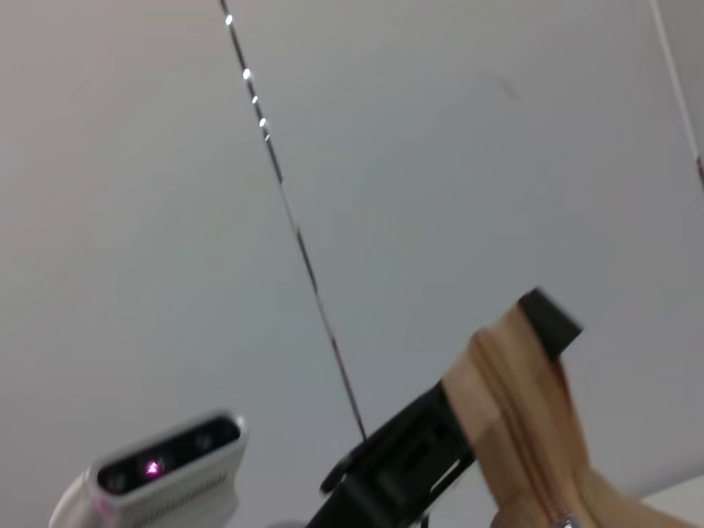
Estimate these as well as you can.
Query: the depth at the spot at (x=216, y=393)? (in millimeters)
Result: 644
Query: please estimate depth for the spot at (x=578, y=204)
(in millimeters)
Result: 654
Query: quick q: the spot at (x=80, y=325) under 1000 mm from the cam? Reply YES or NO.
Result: YES
